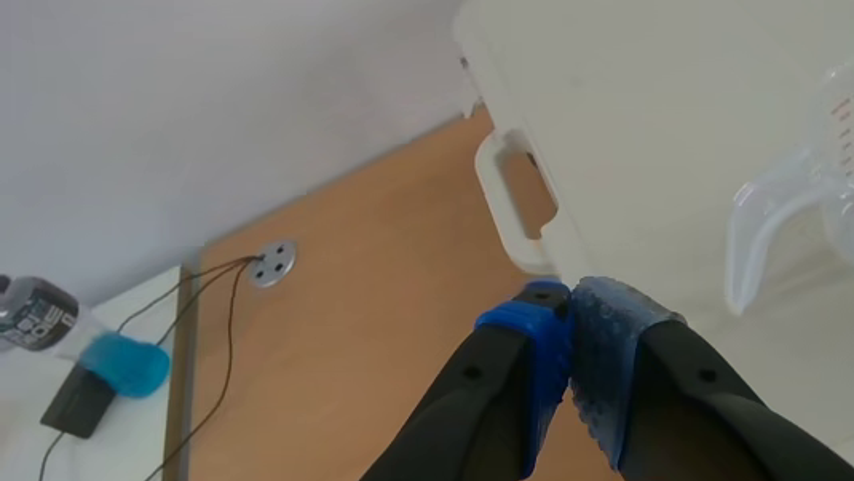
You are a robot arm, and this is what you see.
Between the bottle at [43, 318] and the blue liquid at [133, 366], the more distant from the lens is the blue liquid.
